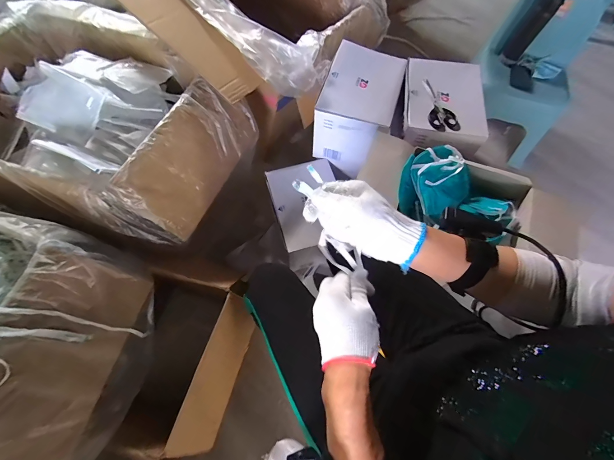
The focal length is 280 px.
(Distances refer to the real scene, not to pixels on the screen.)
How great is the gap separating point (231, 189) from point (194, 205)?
0.511 metres

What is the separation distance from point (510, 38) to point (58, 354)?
1741mm

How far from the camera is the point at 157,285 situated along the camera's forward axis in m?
0.807

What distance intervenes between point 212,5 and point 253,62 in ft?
0.609

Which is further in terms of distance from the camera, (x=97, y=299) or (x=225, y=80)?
(x=225, y=80)

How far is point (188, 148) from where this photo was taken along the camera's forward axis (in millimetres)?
681

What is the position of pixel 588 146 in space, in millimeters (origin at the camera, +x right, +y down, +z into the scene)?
(1381, -408, 1388)

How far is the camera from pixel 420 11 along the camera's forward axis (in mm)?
1836

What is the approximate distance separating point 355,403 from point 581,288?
0.273m

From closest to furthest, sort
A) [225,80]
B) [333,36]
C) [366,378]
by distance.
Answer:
[366,378], [225,80], [333,36]

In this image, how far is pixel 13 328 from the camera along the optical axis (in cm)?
45.8

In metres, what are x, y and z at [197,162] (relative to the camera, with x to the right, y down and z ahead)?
(-0.270, -0.168, 0.702)

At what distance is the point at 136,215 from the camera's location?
1.998 feet

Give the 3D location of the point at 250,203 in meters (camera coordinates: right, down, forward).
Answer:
(-0.246, -0.116, 1.241)

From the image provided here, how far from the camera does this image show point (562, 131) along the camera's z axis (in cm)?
129.3

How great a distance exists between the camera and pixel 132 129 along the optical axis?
67.7cm

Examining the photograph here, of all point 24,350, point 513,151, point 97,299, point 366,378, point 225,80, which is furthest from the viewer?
point 513,151

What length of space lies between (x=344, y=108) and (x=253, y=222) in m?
0.716

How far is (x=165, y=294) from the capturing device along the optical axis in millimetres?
812

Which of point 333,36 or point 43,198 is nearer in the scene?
point 43,198

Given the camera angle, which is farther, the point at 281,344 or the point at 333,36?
the point at 333,36

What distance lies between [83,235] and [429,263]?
653mm

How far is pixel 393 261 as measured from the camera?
35.8 centimetres
